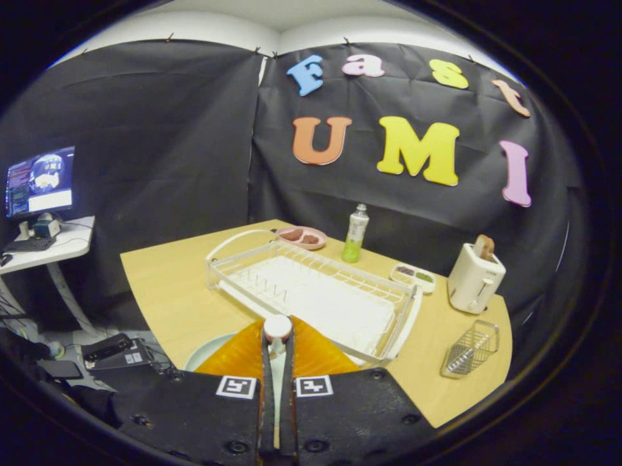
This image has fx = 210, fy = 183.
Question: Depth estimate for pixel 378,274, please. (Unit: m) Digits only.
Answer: 0.650

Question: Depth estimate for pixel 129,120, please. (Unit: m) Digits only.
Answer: 0.472

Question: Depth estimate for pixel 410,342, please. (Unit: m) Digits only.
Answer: 0.329

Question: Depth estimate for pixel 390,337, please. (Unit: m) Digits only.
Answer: 0.333

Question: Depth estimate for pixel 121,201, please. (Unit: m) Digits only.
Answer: 0.587

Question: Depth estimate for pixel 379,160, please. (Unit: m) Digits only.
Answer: 0.793

